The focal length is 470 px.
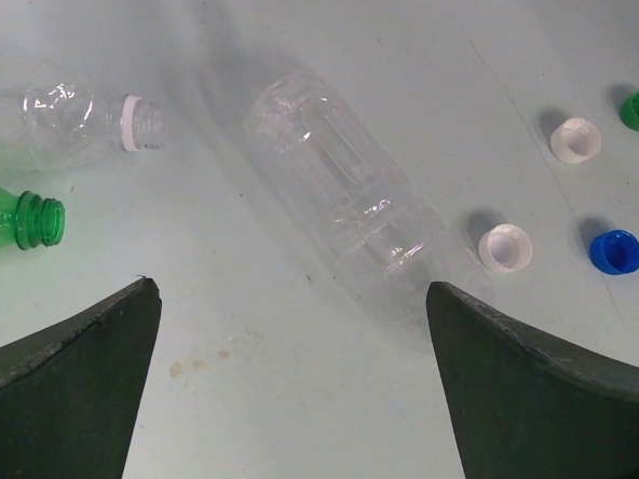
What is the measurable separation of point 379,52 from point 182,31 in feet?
0.46

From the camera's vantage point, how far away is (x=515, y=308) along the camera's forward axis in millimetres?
309

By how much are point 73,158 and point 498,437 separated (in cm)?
25.6

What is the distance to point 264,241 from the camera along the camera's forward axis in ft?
0.95

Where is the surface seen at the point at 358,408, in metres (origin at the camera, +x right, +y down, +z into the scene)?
(0.023, 0.100, 0.276)

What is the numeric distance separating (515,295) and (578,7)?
25.1 cm

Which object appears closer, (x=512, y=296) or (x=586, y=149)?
(x=512, y=296)

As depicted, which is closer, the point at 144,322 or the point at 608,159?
the point at 144,322

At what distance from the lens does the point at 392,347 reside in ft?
0.95

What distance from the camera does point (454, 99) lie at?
0.34 metres

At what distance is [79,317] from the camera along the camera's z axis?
108 mm

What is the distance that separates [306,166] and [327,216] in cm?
3.7

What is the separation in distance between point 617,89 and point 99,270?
0.40 m

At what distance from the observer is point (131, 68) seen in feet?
1.00

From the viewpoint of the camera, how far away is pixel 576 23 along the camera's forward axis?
1.246ft

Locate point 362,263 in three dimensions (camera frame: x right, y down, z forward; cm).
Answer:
(2.7, 1.5, 29.9)

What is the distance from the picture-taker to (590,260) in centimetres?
32.8

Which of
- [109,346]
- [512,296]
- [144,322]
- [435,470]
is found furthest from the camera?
[512,296]

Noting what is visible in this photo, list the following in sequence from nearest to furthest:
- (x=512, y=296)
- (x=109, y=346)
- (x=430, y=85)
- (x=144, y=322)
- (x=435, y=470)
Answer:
(x=109, y=346) < (x=144, y=322) < (x=435, y=470) < (x=512, y=296) < (x=430, y=85)

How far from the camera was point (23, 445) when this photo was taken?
7.5 cm

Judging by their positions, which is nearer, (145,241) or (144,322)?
(144,322)

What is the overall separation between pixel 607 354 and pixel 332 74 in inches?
10.38

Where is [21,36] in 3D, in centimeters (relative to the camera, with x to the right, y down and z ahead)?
(-19.9, -13.6, 29.7)
